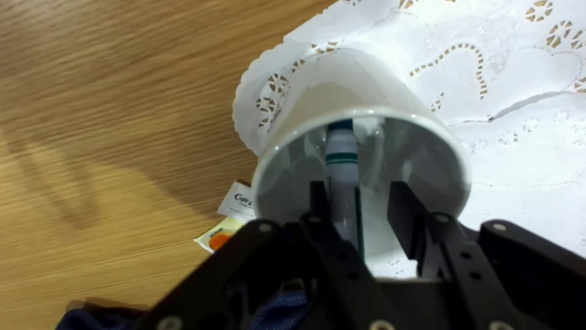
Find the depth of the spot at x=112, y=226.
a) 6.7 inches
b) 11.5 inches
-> b
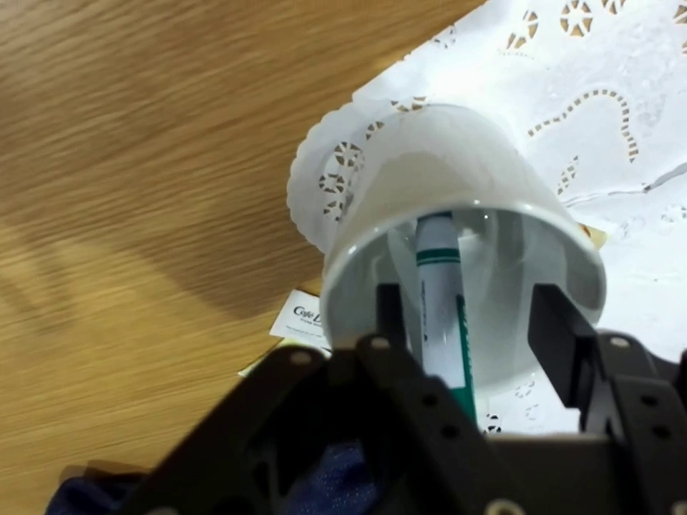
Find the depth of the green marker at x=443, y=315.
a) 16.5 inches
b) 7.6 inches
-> b
